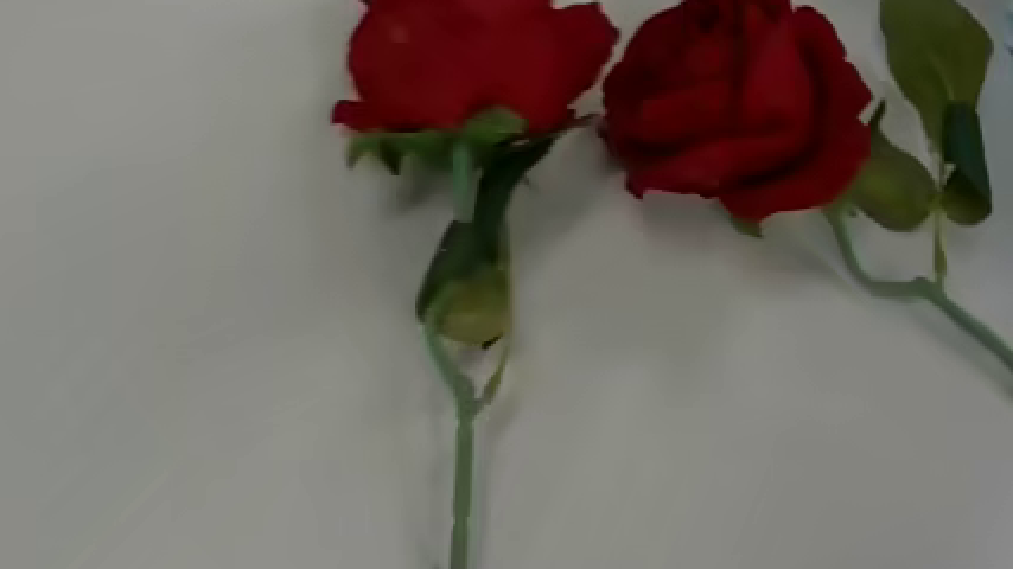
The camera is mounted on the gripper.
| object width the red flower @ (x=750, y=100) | 0.078 m |
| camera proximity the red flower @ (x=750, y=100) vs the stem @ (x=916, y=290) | The red flower |
